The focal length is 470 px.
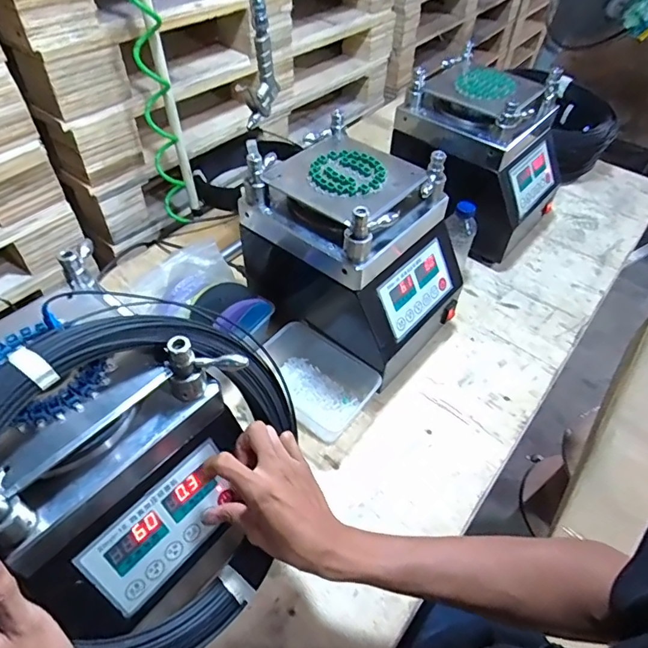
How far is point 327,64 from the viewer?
1.516 metres

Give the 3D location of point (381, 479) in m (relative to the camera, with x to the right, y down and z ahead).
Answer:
(0.079, 0.215, 0.653)

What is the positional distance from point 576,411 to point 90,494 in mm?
1814

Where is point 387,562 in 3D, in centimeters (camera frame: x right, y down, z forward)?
(5.7, 21.7, 42.9)

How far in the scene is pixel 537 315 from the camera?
883 mm

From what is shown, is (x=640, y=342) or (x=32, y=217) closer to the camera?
(x=32, y=217)

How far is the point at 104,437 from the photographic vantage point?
0.400 meters

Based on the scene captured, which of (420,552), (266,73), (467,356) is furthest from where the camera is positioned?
(467,356)

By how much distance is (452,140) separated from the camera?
859 millimetres

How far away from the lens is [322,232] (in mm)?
642

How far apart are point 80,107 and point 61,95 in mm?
36

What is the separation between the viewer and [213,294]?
0.721 metres

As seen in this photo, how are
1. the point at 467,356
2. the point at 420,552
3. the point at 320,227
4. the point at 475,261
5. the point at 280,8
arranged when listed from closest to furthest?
the point at 420,552
the point at 320,227
the point at 467,356
the point at 475,261
the point at 280,8

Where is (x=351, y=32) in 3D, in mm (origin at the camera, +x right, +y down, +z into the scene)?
(81, -861, 1398)

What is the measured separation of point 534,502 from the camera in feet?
4.653

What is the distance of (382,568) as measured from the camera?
428 mm

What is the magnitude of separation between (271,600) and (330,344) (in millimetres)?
345

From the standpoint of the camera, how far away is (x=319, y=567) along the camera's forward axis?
0.428 m

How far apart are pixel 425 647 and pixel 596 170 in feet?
3.779

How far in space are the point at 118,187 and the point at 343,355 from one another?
60.2 cm

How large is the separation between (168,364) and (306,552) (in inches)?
8.31

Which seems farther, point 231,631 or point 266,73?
point 266,73

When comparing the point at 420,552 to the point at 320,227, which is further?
the point at 320,227
